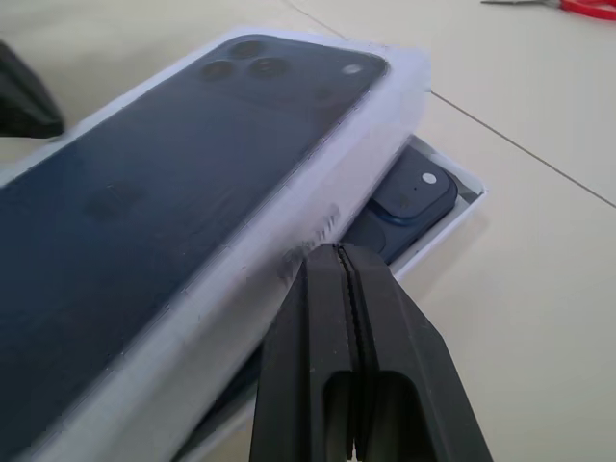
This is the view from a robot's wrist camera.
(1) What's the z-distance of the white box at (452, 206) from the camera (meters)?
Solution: 0.152 m.
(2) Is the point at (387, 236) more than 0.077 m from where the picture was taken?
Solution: Yes.
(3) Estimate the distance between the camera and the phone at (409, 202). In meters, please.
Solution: 0.140 m.
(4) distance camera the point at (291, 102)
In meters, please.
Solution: 0.123 m.
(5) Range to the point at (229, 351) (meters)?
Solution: 0.089 m.
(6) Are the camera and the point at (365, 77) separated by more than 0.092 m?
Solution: Yes.
